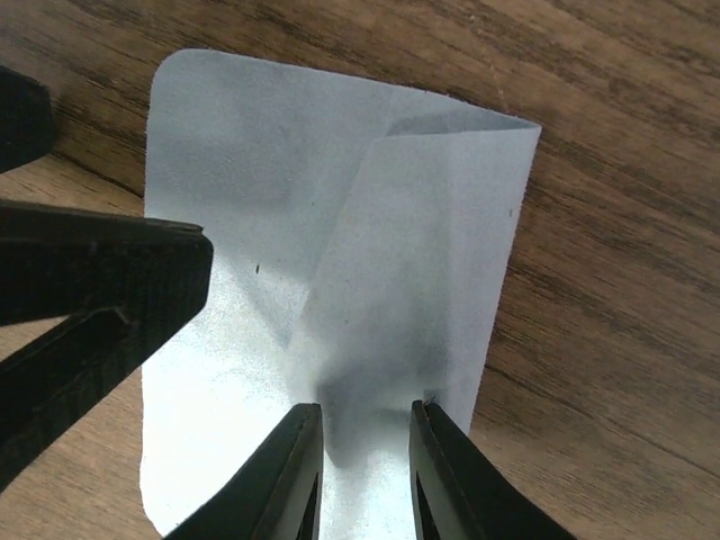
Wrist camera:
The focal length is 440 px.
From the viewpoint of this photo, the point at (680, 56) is 76 millimetres away.
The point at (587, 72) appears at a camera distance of 79 millimetres.
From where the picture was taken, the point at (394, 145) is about 87 millimetres away.
